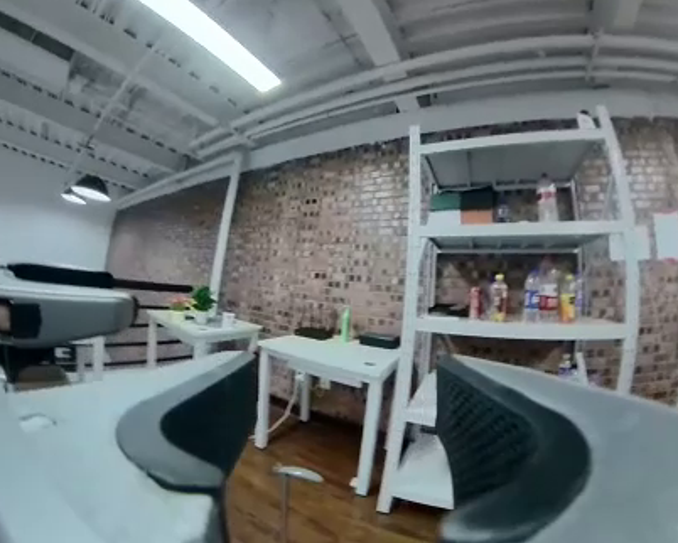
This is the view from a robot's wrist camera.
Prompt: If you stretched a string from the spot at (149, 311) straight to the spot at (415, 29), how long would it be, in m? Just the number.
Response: 3.08

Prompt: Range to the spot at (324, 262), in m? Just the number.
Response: 2.11

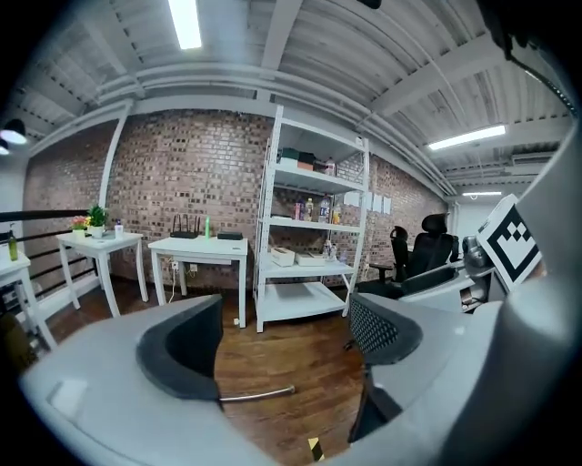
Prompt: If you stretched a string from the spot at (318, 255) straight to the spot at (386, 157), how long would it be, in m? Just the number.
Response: 2.49

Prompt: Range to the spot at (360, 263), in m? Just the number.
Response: 2.17

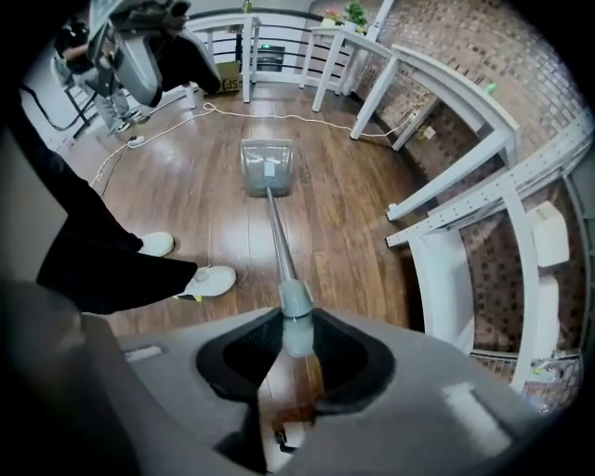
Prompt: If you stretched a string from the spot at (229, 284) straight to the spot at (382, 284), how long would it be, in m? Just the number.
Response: 0.69

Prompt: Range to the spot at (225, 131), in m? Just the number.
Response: 0.74

